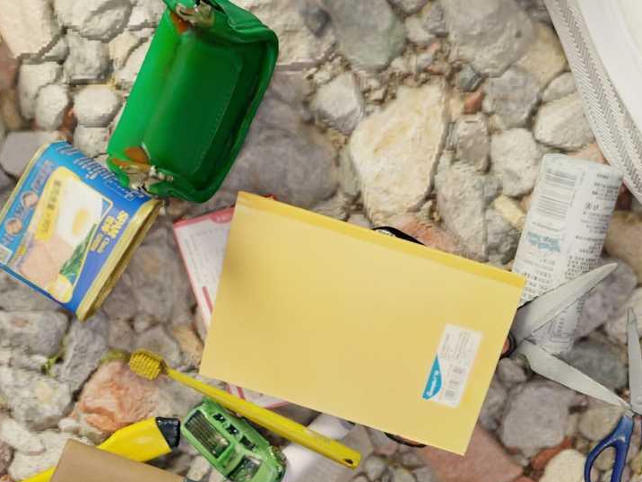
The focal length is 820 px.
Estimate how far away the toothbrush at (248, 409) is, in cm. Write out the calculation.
Edges: (130, 357), (360, 458)
Physical span parallel to the image plane ~ 18.9 cm
Span in the image = sqrt((360 - 130)**2 + (458 - 357)**2) = 251 px
Distance = focal length * physical span / span in the image = 820 * 18.9 / 251 = 61.7 cm
